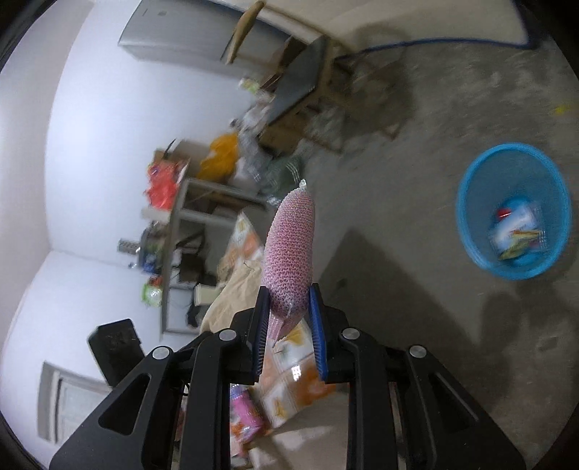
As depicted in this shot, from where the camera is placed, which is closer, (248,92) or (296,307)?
(296,307)

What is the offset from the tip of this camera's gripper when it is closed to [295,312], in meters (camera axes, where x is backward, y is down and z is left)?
(0.012, 0.003, -0.004)

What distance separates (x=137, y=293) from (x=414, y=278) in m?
2.870

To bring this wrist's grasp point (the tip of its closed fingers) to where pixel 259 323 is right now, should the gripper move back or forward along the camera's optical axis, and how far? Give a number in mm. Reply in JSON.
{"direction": "back", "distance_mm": 40}

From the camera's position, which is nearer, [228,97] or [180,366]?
[180,366]

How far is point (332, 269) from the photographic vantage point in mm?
988

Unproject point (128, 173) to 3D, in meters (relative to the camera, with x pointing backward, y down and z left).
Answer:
(-1.879, -0.707, 1.709)

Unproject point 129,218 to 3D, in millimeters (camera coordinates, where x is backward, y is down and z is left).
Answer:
(-2170, -243, 1886)

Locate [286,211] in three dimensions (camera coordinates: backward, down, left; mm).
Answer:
(-150, -19, 1)

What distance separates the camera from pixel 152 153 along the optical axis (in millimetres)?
1884

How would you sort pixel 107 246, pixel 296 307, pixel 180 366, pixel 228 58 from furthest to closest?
pixel 107 246 > pixel 228 58 > pixel 296 307 > pixel 180 366

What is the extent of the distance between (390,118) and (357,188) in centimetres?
35.9

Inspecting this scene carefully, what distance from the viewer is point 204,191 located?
1.931 meters

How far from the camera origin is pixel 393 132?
30.18 inches

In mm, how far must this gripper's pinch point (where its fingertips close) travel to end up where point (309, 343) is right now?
218

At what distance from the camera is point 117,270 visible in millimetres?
2381

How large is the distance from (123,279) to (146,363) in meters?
3.144

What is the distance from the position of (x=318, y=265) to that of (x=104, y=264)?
9.780 feet

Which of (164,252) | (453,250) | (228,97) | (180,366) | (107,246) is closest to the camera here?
(180,366)

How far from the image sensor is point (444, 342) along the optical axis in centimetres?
46.5

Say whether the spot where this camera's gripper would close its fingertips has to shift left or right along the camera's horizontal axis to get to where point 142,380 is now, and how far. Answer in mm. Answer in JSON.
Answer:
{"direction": "left", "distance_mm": 51}

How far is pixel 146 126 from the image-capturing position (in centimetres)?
169.5

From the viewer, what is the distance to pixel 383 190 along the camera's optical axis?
79.2 centimetres

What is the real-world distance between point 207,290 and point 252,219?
1.013ft

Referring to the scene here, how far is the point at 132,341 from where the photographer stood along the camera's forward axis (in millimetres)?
227

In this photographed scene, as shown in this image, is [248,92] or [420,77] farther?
[248,92]

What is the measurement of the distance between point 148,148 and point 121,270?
5.622 feet
